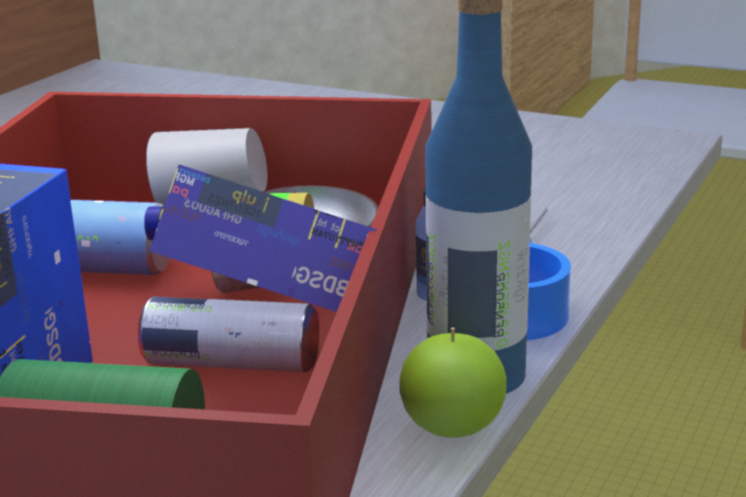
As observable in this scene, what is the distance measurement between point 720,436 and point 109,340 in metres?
1.59

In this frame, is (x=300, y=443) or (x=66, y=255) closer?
(x=300, y=443)

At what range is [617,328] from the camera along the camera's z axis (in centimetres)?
269.0

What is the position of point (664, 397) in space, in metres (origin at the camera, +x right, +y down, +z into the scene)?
(0.591, 0.303, 2.411)

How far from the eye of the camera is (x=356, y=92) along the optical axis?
1.62 meters

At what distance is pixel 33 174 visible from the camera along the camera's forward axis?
0.87m

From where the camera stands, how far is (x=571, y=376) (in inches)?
98.43

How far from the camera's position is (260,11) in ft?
13.08

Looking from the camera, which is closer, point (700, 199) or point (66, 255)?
point (66, 255)

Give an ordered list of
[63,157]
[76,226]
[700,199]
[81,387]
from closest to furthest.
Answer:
[81,387]
[76,226]
[63,157]
[700,199]

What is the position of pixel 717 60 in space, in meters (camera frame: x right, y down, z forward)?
(0.800, -0.437, 2.763)

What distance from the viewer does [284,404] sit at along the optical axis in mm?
883

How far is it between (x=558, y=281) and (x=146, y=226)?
353mm

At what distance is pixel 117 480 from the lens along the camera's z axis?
2.216 feet

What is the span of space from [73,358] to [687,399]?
1735 mm

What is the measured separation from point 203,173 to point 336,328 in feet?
0.64

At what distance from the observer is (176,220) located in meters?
0.87
